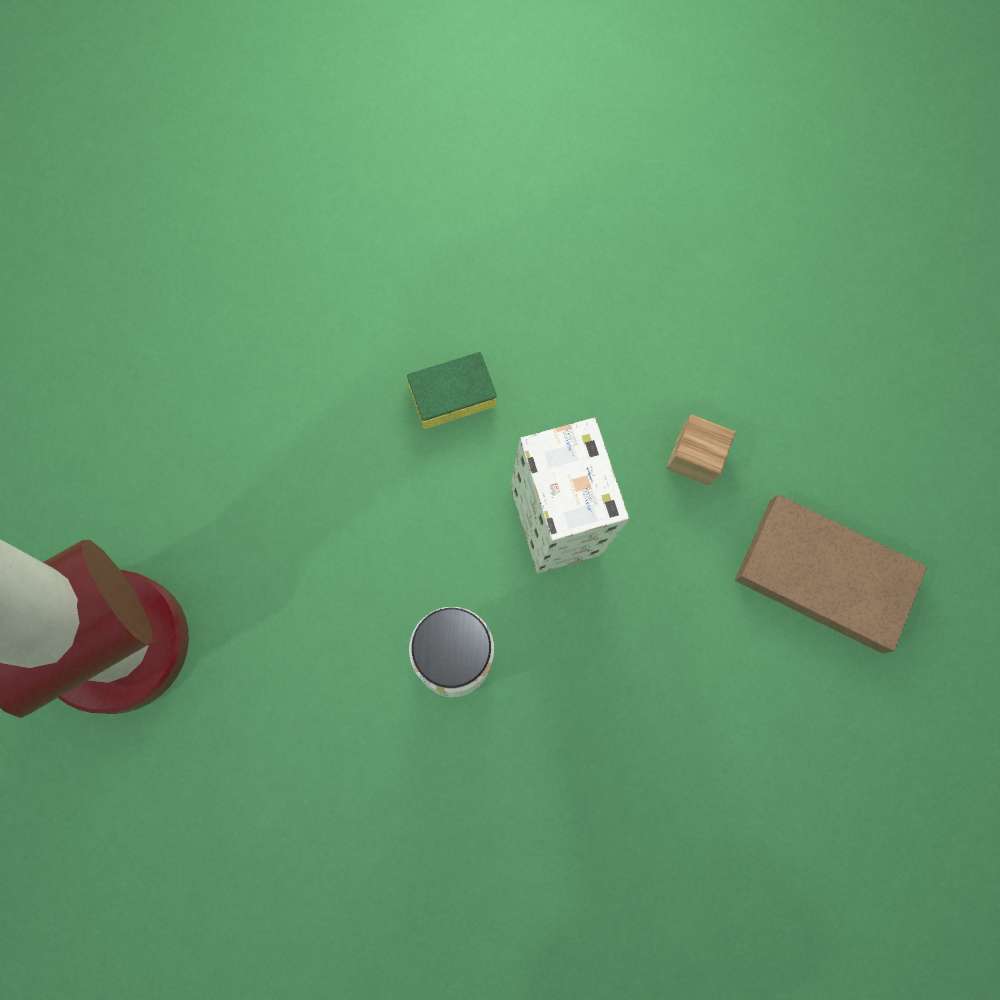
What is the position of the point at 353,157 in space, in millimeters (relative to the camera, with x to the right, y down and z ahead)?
(-174, -408, 1108)

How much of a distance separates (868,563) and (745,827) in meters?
0.301

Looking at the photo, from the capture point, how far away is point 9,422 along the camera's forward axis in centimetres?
101.5

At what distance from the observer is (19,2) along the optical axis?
3.750 feet

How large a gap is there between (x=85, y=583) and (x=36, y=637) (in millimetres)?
66

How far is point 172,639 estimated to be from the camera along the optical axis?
931 mm

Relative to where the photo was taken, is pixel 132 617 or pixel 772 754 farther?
pixel 772 754

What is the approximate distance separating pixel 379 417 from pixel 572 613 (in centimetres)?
30.2

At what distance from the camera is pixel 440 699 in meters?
0.960

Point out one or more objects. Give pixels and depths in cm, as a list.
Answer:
- box (567,495): 83.3 cm

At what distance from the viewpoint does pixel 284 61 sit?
1136 mm

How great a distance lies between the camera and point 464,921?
2.986ft

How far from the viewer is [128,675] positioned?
92.1cm

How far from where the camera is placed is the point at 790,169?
1.126 meters

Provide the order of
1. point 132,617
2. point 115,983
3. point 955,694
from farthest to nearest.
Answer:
1. point 955,694
2. point 115,983
3. point 132,617

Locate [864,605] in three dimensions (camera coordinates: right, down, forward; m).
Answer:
(0.380, 0.110, 0.970)

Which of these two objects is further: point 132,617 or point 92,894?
point 92,894

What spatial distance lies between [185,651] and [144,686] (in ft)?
0.174
